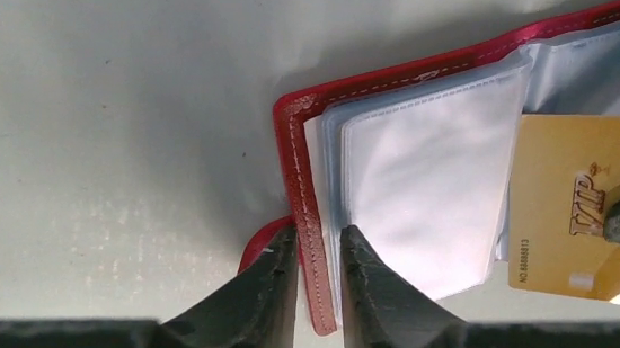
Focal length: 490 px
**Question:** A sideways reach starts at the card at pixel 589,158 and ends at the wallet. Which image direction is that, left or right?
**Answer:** left

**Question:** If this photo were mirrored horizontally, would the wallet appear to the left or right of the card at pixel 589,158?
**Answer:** right

